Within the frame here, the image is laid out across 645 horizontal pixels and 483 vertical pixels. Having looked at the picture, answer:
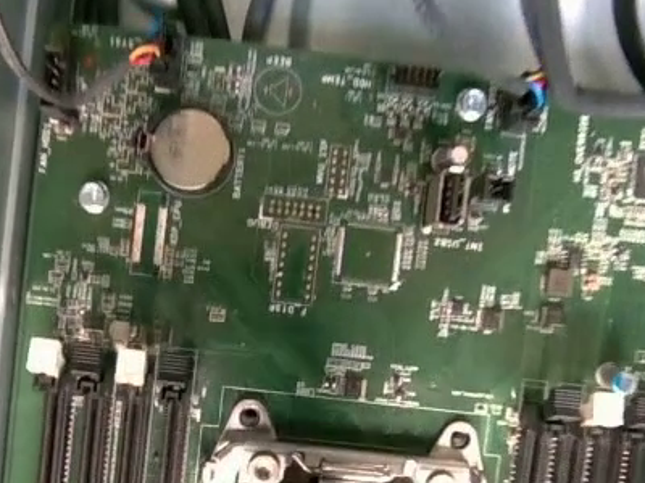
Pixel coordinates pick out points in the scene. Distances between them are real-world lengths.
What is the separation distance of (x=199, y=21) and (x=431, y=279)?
0.09 meters

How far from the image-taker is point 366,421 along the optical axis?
0.17 metres

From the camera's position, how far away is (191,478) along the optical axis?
0.523 feet

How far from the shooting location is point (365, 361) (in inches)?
6.57

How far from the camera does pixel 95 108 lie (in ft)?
0.54

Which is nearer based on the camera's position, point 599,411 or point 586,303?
point 599,411

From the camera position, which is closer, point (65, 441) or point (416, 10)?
point (65, 441)

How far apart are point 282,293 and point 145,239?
0.04m

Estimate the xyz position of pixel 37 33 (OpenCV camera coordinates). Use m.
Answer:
(-0.071, -0.052, 0.160)

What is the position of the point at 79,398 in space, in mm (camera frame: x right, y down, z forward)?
(-62, 40, 155)

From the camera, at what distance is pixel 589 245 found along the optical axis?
17.4cm

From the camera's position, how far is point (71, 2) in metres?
0.18

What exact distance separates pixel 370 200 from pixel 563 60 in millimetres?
55

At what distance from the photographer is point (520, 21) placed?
19.0 cm

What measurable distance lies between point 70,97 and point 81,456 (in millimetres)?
89

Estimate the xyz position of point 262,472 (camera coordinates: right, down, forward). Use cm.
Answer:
(-1.5, 5.9, 15.7)

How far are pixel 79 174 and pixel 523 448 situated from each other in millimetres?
136

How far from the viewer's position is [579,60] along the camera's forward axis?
19.1 centimetres

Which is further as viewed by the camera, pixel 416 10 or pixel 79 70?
pixel 416 10

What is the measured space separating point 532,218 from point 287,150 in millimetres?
67

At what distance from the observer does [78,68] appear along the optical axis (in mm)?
165
